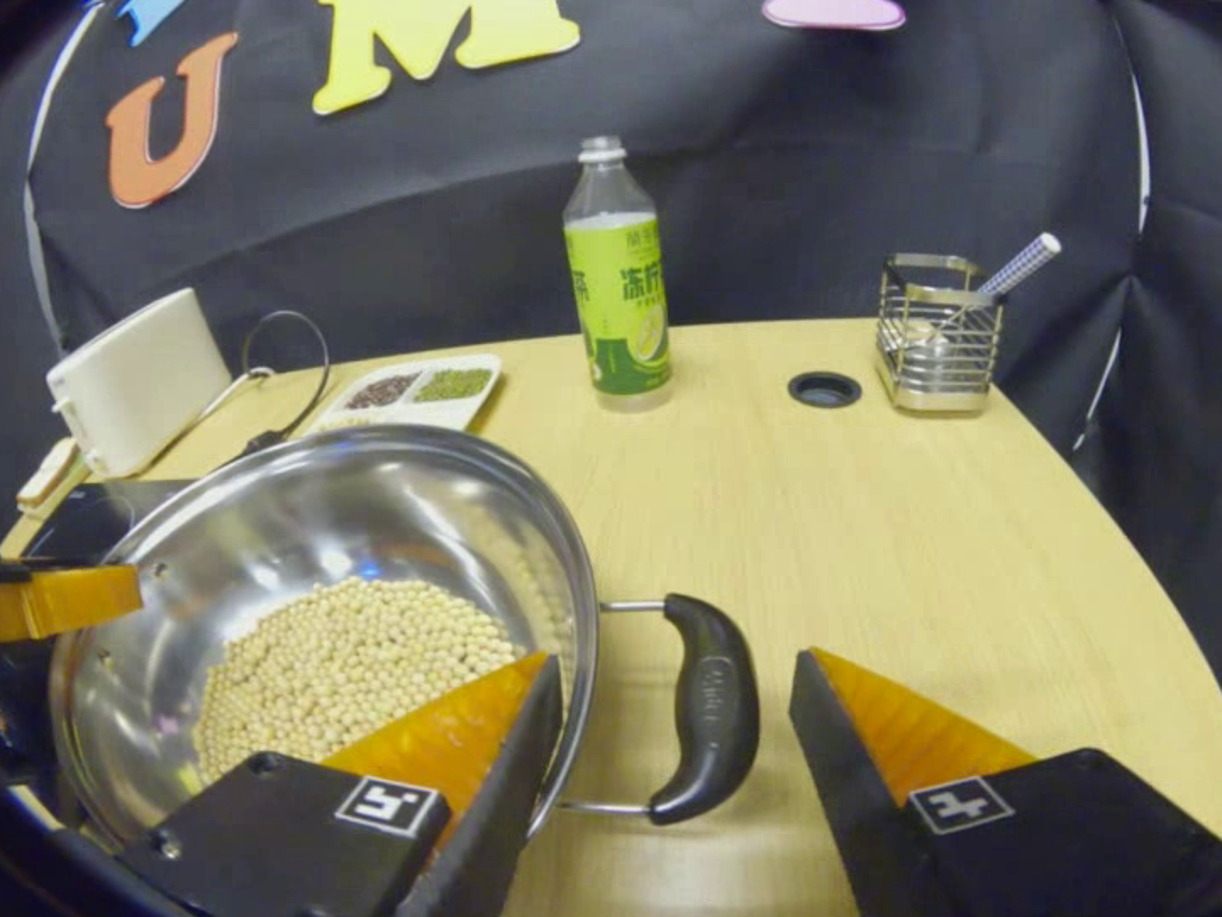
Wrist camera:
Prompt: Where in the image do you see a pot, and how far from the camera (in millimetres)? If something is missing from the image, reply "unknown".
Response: <344, 543>, 242 mm

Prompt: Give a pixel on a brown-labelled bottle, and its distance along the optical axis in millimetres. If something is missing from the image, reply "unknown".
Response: unknown

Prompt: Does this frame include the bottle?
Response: Yes

